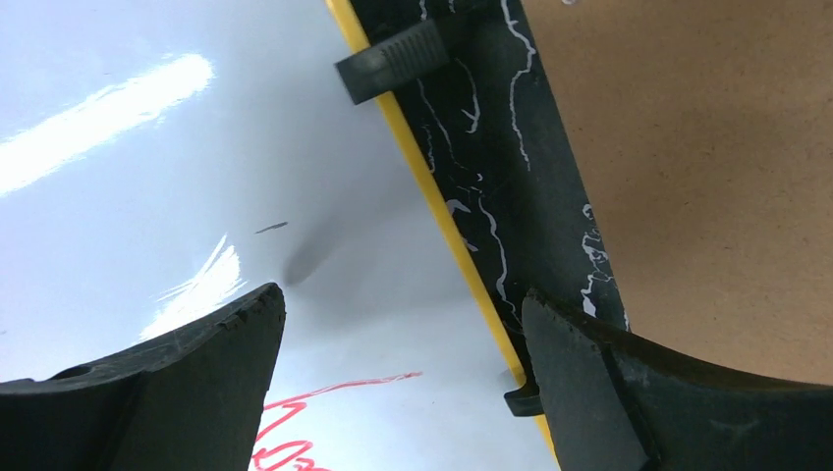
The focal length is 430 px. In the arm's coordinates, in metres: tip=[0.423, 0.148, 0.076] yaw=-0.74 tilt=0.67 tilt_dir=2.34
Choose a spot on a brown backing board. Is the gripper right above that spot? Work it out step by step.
Brown backing board: at (693, 80)
Going straight down, the gripper lands at: (431, 259)
Gap right in the picture ≈ 0.050 m
Gap up in the picture ≈ 0.073 m
Picture right, in the arm's axes = (cos(yaw), sin(yaw)) = (cos(-0.74), sin(-0.74)) = (0.738, -0.674)
Picture up, in the arm's axes = (-sin(yaw), cos(yaw)) = (0.674, 0.738)
Move = gap right × picture right + gap up × picture up = 0.050 × (0.738, -0.674) + 0.073 × (0.674, 0.738) = (0.086, 0.020) m
Goal = tip + move = (0.423, 0.148) + (0.086, 0.020) = (0.509, 0.168) m
Length of the move = √(0.086² + 0.020²) = 0.088 m
Lined up (within 0.02 m)? 0.088 ≥ 0.02, so no
